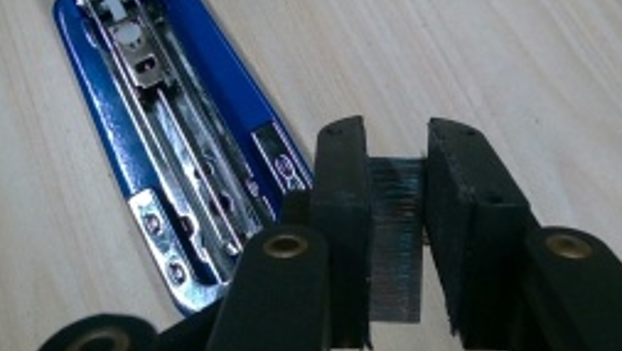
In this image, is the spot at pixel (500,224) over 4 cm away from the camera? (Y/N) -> Y.
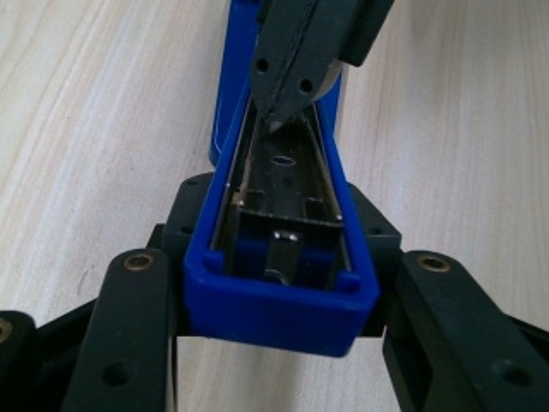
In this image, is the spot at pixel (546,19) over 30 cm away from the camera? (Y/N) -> N.
